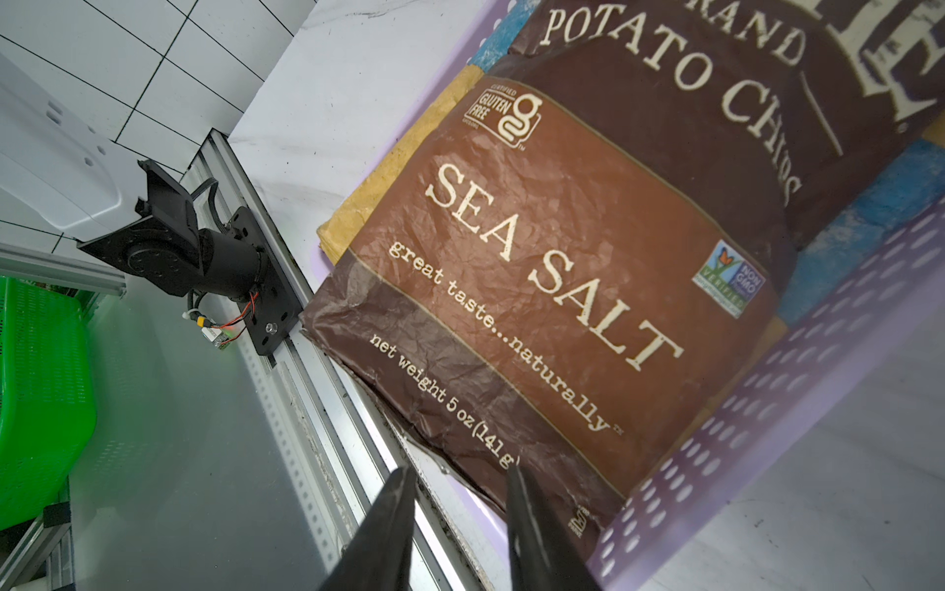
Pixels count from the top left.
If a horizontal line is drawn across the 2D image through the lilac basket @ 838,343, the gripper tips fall below it.
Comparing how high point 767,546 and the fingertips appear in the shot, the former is lower.
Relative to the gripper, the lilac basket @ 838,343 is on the right.
